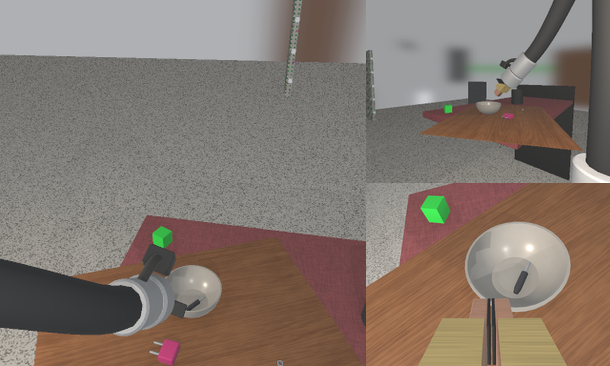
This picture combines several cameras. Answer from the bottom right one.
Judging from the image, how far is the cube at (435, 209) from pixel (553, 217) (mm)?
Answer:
197 millimetres
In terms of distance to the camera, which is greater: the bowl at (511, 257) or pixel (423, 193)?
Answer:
pixel (423, 193)
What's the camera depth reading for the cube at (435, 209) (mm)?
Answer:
268 millimetres
